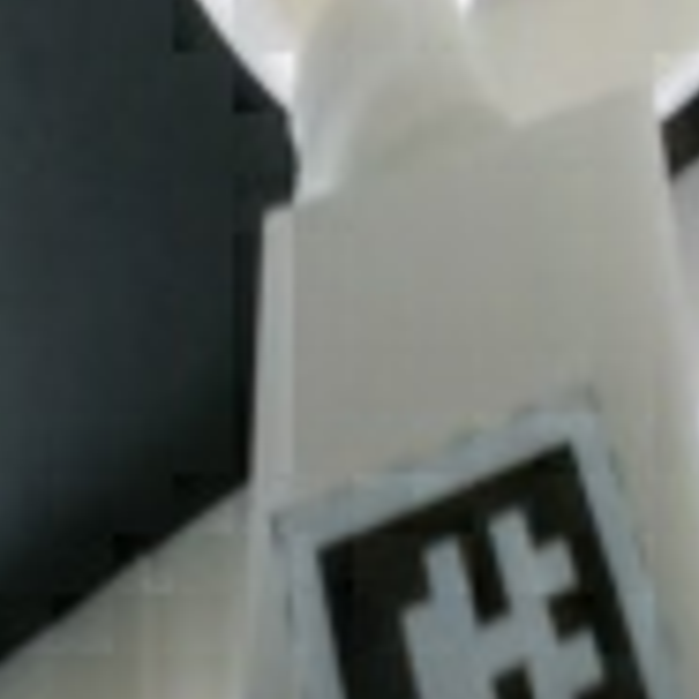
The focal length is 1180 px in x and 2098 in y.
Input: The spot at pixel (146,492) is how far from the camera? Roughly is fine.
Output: 9 in
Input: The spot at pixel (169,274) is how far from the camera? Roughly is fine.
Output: 8 in
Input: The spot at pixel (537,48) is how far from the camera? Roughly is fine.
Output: 7 in
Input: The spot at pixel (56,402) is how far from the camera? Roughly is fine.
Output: 8 in
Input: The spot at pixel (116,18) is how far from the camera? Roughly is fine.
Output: 7 in
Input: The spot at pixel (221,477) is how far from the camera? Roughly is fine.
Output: 9 in
